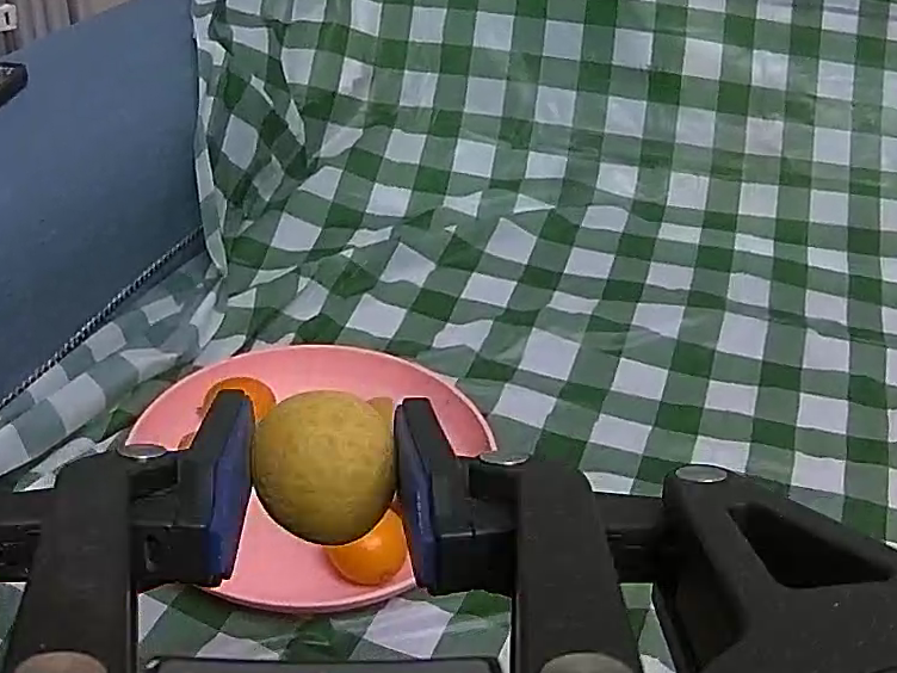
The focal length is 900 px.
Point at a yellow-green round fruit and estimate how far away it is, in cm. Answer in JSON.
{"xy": [325, 450], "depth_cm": 12.7}
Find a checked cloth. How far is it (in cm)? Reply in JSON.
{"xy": [789, 94], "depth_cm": 68.0}
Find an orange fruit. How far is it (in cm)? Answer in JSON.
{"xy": [365, 563], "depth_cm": 38.9}
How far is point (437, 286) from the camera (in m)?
0.63
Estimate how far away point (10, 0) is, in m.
1.00
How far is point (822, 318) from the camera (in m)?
0.56
